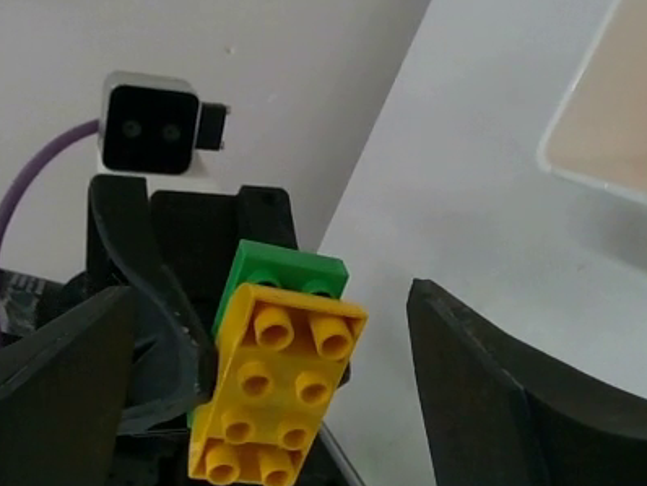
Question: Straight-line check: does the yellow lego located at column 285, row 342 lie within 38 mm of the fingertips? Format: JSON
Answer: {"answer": true}

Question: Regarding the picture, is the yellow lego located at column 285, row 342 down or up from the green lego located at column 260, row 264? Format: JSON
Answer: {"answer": "down"}

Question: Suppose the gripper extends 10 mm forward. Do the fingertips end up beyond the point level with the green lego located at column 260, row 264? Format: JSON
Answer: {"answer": false}

